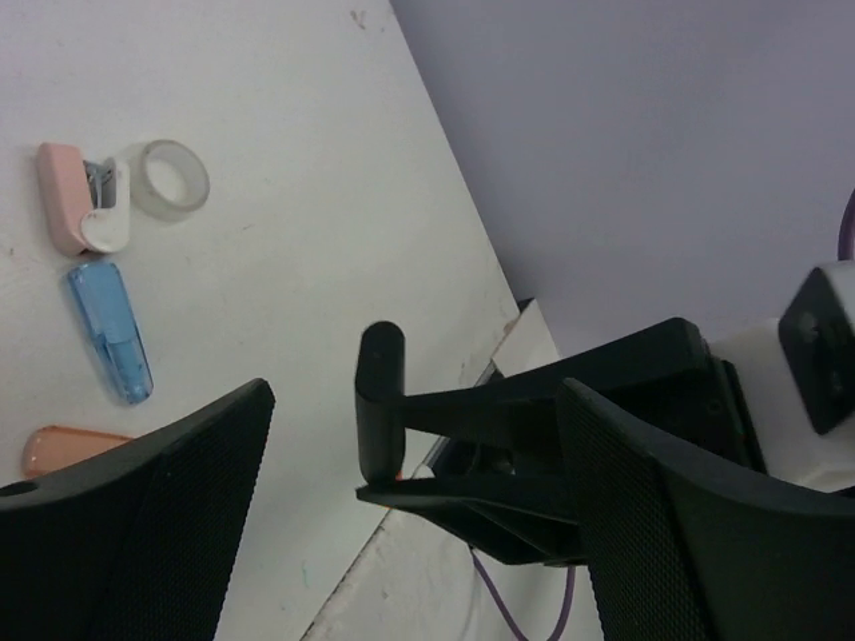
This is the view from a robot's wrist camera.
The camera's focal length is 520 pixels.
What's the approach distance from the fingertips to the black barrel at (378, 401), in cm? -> 2.5 cm
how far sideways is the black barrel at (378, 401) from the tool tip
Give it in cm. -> 1.2 cm left
